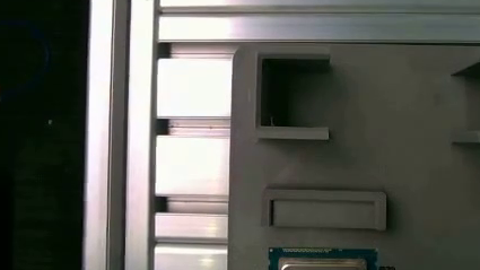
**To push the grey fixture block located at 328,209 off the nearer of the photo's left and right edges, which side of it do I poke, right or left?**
left

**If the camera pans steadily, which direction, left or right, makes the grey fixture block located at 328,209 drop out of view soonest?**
left

